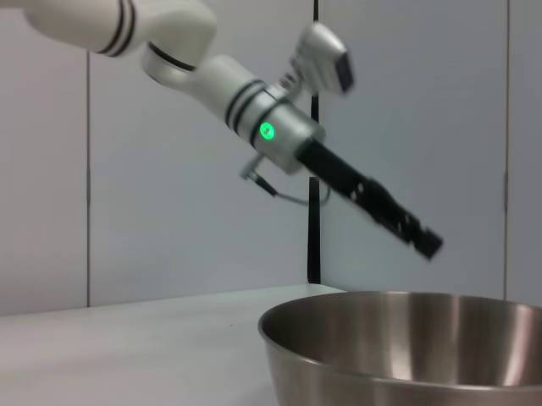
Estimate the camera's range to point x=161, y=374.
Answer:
That's 20.6in.
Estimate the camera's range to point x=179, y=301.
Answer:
That's 32.8in.
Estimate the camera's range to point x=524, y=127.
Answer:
That's 24.8in.
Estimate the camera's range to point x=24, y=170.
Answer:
That's 28.7in.
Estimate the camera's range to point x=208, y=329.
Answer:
That's 26.7in.
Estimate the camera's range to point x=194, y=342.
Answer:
That's 24.8in.
